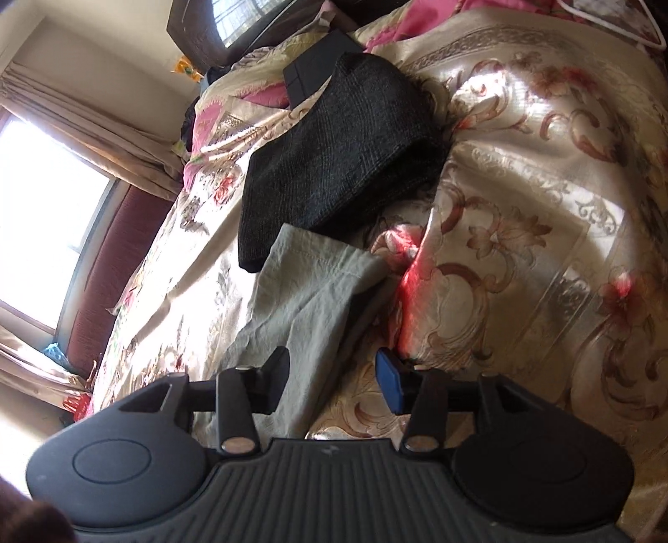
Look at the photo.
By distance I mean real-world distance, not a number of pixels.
**Question:** How distant is pixel (212, 496) from pixel (299, 148)? No need to be exact.
**Answer:** They're about 13 in apart.

**Question:** Is pixel (570, 253) or is pixel (464, 251) the farther one from the camera?
**Answer:** pixel (464, 251)

**Question:** Checking: how far is pixel (478, 349) from my camera right now? No need to be exact.
**Answer:** Looks like 5 in.

**Question:** the depth at pixel (299, 148)? No need to be exact.
**Answer:** About 12 in.

